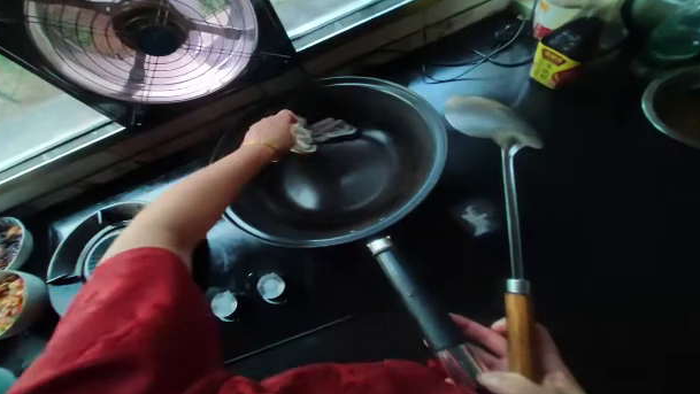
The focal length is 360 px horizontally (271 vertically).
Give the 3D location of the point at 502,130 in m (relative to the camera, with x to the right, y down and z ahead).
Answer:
(0.134, -0.080, 0.340)

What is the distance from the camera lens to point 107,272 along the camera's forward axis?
23.6 centimetres

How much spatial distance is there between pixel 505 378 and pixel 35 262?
0.876 meters

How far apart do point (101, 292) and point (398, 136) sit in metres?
0.412

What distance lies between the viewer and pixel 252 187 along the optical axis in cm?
48.1

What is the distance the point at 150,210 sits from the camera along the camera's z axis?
0.969 ft

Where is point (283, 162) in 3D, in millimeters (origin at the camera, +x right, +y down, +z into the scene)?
(-103, -71, 543)

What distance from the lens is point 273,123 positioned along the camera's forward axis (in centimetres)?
46.3

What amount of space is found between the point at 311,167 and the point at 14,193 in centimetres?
67.3

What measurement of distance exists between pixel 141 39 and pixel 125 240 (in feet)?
1.255

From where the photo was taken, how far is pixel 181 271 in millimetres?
262

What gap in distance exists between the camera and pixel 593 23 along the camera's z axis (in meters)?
0.490

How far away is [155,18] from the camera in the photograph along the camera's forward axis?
1.385 ft

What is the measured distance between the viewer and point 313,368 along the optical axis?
233 millimetres

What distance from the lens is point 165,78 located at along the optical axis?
0.522 meters

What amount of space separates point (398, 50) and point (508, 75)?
8.17 inches

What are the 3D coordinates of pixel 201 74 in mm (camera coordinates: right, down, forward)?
(-242, -264, 543)
